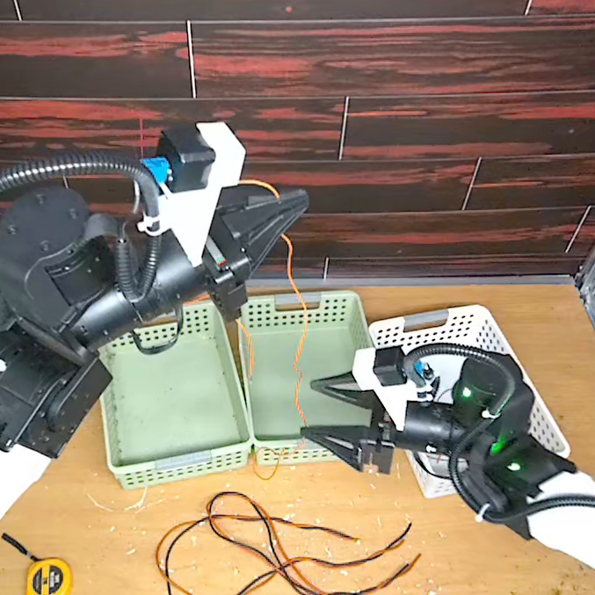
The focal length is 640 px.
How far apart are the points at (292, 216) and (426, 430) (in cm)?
29.6
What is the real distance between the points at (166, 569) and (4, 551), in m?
0.23
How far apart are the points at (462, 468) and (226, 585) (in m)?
0.40
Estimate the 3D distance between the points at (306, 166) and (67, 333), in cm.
69.2
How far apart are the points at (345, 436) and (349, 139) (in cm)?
53.1
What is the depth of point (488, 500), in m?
0.62
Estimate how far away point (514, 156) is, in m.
1.03
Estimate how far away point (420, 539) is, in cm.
91.2
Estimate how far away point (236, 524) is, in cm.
93.0
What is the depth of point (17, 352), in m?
0.44
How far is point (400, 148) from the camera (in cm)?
100.5
